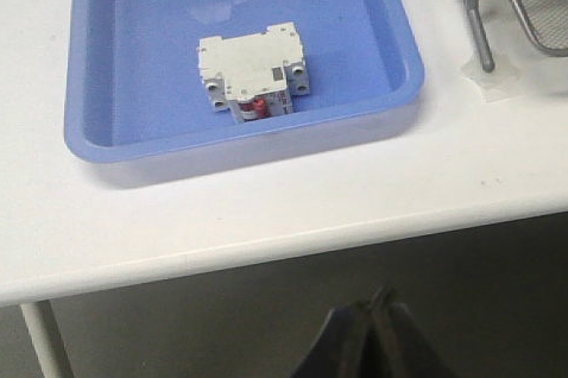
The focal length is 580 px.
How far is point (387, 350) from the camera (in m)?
0.098
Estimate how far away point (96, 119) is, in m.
0.431
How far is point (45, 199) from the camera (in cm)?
41.9
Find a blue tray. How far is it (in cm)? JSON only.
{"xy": [136, 99], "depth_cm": 45.9}
